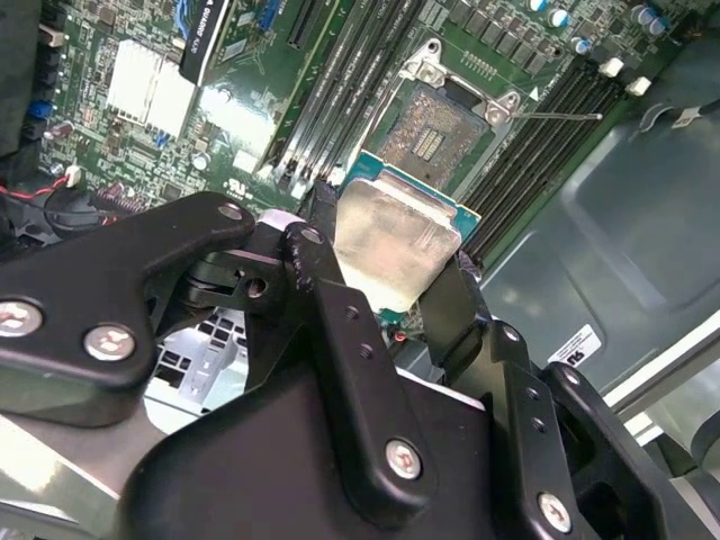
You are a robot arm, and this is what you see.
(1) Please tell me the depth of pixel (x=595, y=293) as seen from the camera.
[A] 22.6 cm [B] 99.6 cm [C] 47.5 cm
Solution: A
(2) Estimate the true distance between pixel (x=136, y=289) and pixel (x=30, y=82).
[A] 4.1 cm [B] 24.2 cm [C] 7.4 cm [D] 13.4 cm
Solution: B
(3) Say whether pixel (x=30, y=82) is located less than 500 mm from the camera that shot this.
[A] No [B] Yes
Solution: B
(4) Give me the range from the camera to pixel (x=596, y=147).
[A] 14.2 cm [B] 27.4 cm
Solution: B
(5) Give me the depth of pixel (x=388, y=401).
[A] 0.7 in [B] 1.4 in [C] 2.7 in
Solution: C
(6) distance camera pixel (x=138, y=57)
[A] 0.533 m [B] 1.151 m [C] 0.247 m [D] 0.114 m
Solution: C
